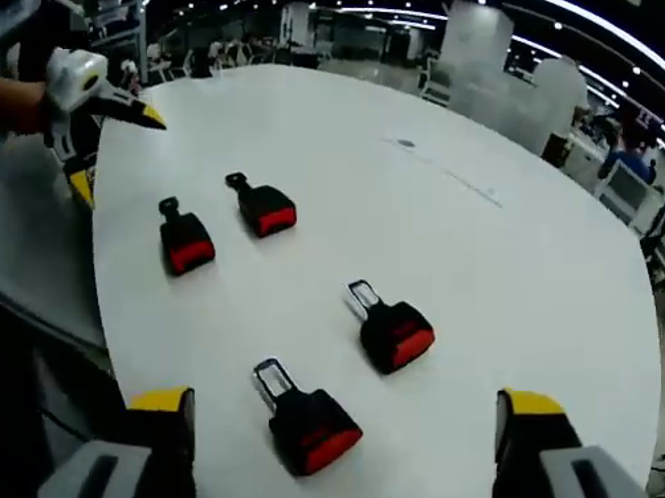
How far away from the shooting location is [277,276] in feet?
0.838

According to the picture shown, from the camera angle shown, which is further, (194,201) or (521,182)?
(521,182)

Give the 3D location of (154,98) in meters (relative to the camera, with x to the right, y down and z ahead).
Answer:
(-0.591, -0.520, 0.703)

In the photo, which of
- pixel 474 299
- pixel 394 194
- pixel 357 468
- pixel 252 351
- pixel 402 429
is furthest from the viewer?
pixel 394 194

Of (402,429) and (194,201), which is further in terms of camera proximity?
(194,201)

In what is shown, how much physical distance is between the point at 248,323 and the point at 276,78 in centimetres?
91.7

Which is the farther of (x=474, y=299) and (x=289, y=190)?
(x=289, y=190)

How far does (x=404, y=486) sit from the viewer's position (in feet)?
0.454

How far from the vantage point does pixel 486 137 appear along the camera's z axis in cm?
67.1

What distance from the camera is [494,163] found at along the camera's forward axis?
0.526 m

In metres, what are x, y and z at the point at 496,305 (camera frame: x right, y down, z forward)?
(0.175, 0.057, 0.259)

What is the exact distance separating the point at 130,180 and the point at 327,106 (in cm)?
47.1

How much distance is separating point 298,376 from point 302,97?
0.691 meters

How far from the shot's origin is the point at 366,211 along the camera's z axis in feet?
1.102

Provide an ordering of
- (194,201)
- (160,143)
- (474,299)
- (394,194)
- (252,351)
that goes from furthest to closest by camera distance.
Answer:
(160,143) > (394,194) > (194,201) > (474,299) > (252,351)

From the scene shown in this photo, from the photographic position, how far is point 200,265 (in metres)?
0.253

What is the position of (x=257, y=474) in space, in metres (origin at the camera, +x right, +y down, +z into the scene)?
(-0.050, 0.149, 0.137)

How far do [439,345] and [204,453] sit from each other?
0.683 feet

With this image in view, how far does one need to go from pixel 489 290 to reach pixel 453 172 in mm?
254

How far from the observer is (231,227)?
11.58 inches

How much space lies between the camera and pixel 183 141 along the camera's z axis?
1.461 ft

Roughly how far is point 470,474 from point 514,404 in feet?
0.452

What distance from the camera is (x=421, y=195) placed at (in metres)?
0.379
